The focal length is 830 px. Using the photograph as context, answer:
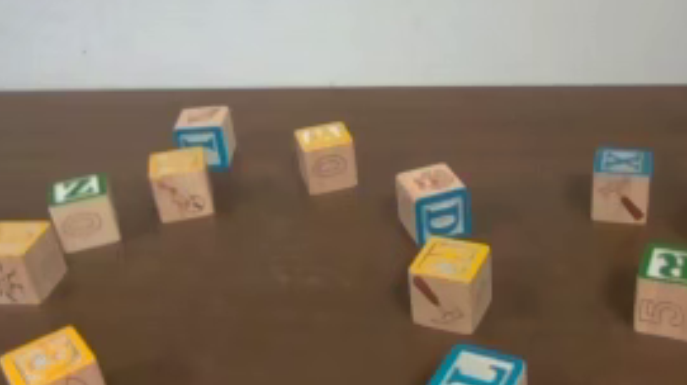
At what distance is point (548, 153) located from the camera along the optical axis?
0.528 m

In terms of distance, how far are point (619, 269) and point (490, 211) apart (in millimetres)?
91

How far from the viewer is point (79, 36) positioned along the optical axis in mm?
689

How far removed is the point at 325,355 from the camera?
381 millimetres

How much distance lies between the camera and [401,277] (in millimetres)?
426

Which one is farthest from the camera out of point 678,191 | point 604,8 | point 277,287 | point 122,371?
point 604,8

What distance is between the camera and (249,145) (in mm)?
587

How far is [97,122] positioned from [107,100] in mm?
46

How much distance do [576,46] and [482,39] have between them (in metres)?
0.072

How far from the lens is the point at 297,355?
384mm

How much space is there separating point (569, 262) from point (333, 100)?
27.6 cm

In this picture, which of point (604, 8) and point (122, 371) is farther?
point (604, 8)

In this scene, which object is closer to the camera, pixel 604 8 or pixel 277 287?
pixel 277 287

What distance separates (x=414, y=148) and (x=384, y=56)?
4.69 inches

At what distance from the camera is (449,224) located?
444 mm

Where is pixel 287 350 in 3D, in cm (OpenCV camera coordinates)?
(-2.4, 7.3, 38.7)

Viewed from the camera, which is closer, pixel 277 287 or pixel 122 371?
pixel 122 371

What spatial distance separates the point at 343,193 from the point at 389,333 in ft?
0.469

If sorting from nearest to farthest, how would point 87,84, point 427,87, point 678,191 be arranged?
point 678,191 → point 427,87 → point 87,84

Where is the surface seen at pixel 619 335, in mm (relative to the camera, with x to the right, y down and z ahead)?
(127, 66, 363)

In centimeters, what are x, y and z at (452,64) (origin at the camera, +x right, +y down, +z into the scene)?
(8.7, -10.0, 63.9)

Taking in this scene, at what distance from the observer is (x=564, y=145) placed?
1.762 ft

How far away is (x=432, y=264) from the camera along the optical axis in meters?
0.377
